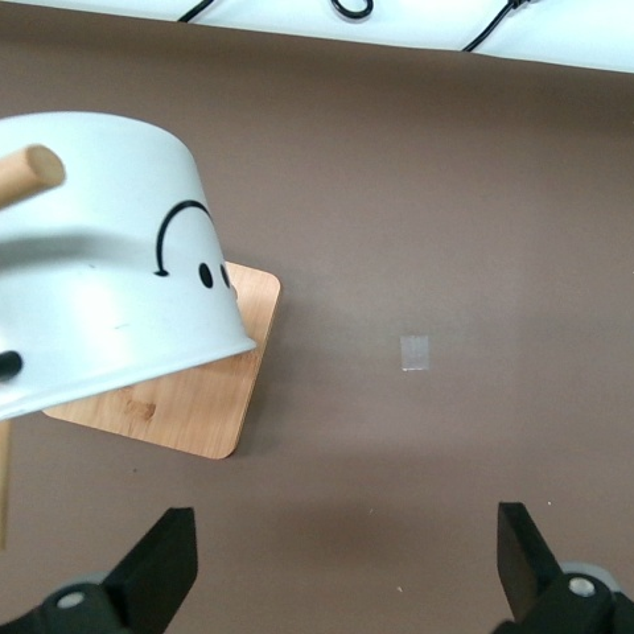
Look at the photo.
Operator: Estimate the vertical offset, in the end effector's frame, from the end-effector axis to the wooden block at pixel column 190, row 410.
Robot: down: 3.2 cm
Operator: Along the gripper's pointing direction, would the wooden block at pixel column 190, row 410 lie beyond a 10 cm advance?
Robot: yes
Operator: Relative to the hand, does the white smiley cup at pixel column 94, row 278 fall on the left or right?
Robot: left
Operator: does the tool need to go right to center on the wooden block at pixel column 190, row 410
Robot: no
